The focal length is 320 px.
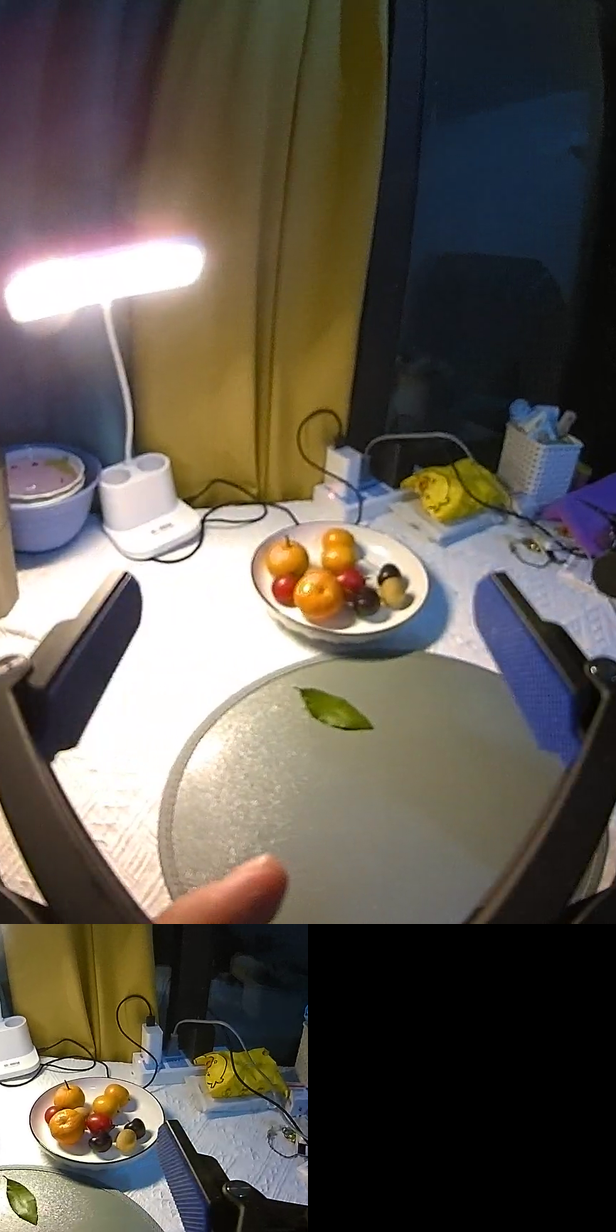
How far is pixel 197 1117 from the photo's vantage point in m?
0.469

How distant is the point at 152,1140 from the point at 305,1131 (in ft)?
0.753

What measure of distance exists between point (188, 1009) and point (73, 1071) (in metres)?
0.240

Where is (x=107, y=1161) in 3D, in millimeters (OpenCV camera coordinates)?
(-53, 102, 372)

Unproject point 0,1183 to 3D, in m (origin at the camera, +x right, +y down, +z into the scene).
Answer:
(-0.168, 0.127, 0.319)

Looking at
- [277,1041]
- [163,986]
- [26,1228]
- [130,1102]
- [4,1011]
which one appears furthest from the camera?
[277,1041]

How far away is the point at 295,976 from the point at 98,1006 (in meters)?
0.416

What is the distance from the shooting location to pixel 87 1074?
1.781 feet

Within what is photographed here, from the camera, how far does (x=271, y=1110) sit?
48.8cm

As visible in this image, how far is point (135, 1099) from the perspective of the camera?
0.471 m

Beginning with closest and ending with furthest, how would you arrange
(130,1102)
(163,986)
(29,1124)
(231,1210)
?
(231,1210) < (29,1124) < (130,1102) < (163,986)

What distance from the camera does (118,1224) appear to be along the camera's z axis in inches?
11.92

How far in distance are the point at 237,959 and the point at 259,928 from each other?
77mm

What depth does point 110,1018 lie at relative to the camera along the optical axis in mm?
539

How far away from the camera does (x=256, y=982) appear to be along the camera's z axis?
0.595 metres

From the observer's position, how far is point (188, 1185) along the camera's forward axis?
0.094 meters

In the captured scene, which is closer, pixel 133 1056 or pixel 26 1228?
pixel 26 1228

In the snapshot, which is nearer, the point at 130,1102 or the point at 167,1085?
the point at 130,1102

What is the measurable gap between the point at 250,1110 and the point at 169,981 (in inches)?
10.86

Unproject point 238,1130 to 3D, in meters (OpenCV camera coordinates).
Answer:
(0.125, 0.077, 0.449)

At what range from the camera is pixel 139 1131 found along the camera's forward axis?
1.321 ft

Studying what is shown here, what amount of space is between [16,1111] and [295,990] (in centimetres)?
59.1

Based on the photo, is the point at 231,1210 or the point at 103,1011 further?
the point at 103,1011
